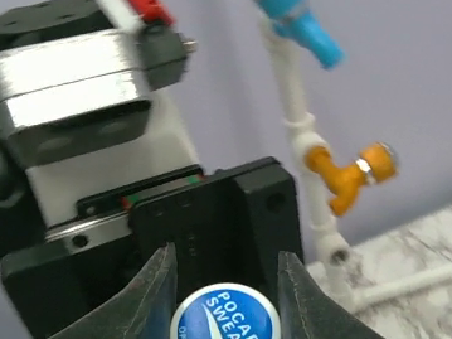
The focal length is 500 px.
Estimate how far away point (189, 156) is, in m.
0.189
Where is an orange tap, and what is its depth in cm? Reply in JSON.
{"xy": [377, 166], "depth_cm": 47.1}
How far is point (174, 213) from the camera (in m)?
0.178
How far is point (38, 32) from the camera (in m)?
0.198
